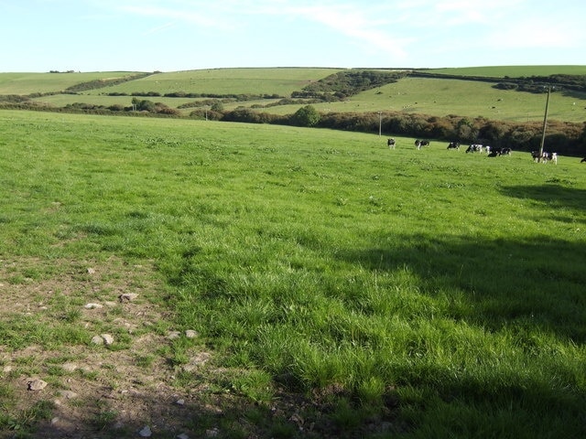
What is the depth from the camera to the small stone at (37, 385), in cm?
443.0
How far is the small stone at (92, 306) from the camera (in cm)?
633.4
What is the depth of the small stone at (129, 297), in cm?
671.9
